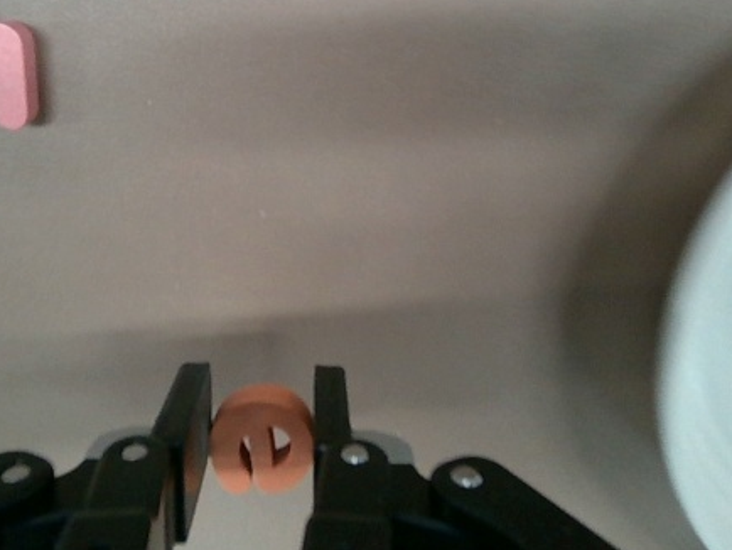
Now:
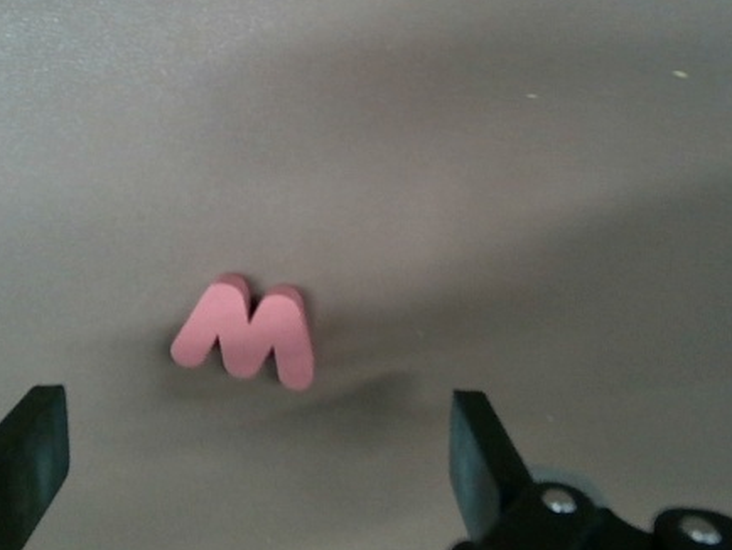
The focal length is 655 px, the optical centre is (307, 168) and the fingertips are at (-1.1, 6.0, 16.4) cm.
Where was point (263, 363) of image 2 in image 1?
out of view
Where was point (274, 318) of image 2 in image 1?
out of view
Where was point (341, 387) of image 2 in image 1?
[59, 138]
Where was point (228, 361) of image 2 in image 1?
out of view
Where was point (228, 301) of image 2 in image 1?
out of view
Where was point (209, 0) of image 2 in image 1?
out of view
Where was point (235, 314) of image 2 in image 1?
out of view
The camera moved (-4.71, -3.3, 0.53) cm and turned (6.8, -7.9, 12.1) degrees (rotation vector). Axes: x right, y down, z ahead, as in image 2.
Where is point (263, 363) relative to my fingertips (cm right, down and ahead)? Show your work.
Same point in image 1: out of view, so can't triangulate
Depth ≈ 17.2 cm
Right of the camera = (x - centre x) · depth / focal length = (263 - 307) · 17.2 / 655 = -1.2 cm
Down from the camera = (y - centre y) · depth / focal length = (363 - 168) · 17.2 / 655 = 5.1 cm
Offset = (right, down, depth) - fingertips = (-1.2, 5.1, 17.2) - (-1.1, 6.0, 16.4) = (-0.1, -0.9, 0.8) cm
Is that point where the fingertips would close? maybe
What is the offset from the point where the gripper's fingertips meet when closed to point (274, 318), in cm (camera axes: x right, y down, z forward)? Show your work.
Same point in image 1: out of view, so can't triangulate
Depth ≈ 16.1 cm
Right of the camera = (x - centre x) · depth / focal length = (274 - 307) · 16.1 / 655 = -0.8 cm
Down from the camera = (y - centre y) · depth / focal length = (318 - 168) · 16.1 / 655 = 3.7 cm
Offset = (right, down, depth) - fingertips = (-0.8, 3.7, 16.1) - (-1.1, 6.0, 16.4) = (0.3, -2.3, -0.3) cm
Is that point where the fingertips would close? no
